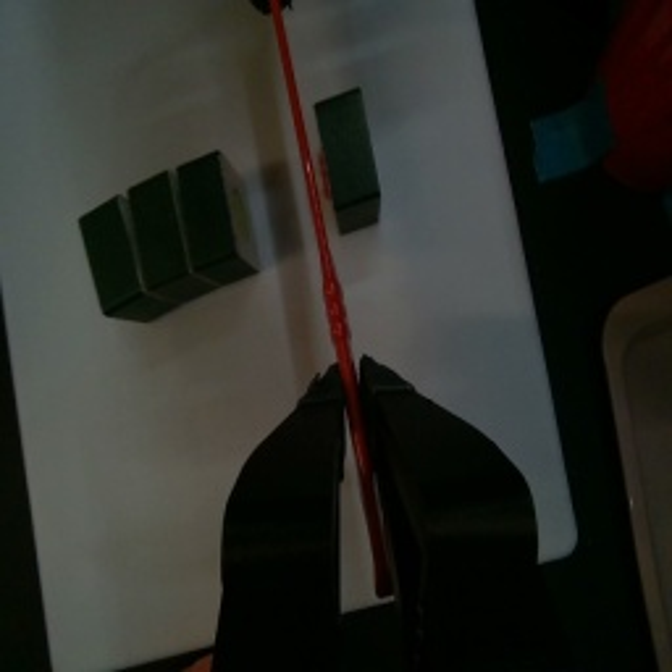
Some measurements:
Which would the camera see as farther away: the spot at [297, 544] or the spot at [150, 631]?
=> the spot at [150, 631]
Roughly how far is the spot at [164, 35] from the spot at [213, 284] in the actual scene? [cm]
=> approx. 10.5 centimeters
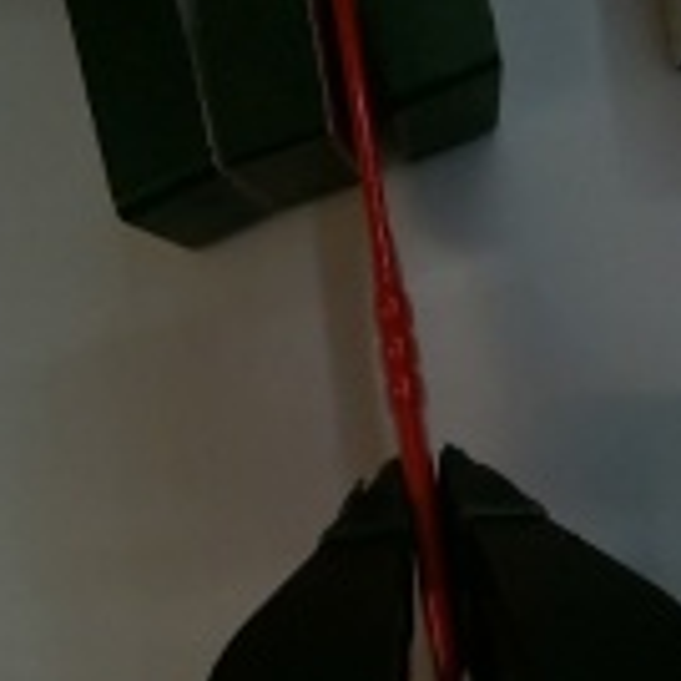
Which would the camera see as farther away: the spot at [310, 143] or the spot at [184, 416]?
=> the spot at [184, 416]
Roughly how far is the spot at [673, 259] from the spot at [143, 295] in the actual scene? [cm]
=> approx. 11.5 centimeters
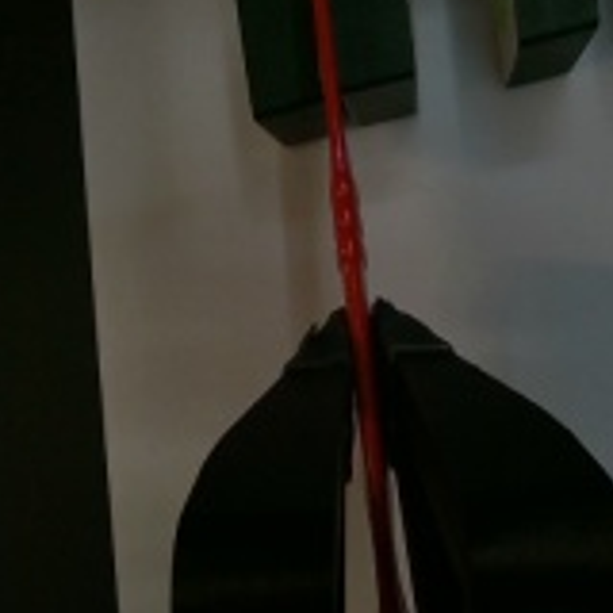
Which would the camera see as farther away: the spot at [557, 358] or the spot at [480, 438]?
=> the spot at [557, 358]
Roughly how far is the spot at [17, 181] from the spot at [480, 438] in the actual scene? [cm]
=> approx. 18.4 centimeters
